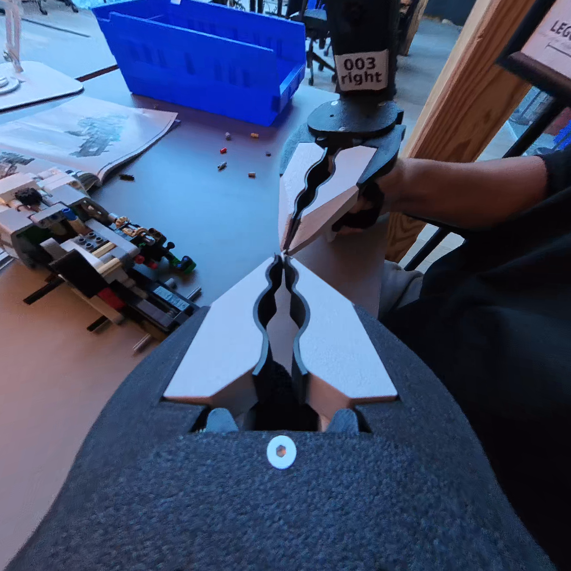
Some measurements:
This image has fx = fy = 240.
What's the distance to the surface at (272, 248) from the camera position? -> 10 in
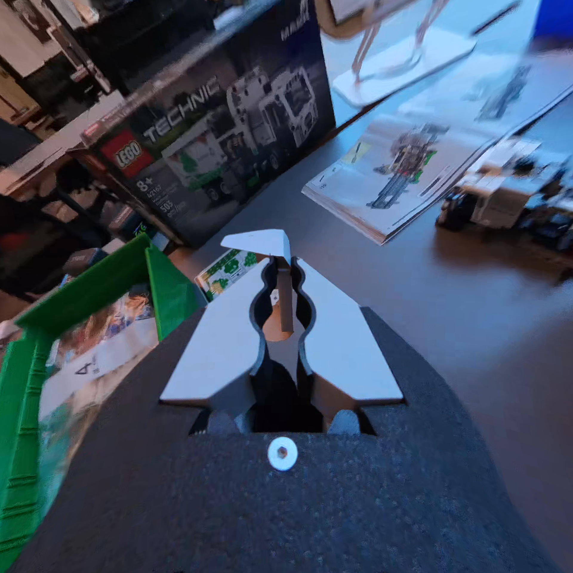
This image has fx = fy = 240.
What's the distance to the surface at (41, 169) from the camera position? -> 49 in
